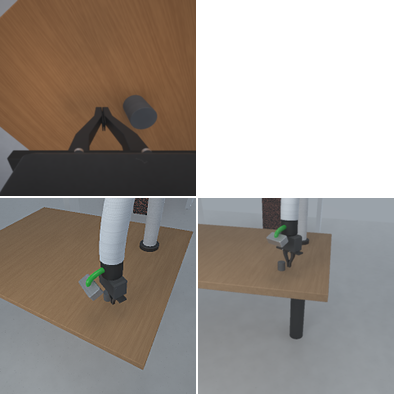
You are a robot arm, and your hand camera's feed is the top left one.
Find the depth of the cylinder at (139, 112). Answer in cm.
~12.4 cm
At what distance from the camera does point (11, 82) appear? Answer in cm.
~13.5 cm
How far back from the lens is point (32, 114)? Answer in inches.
~6.2 in
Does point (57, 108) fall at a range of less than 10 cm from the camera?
No
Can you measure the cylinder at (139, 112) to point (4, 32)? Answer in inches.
~6.5 in
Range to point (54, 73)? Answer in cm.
~13.4 cm
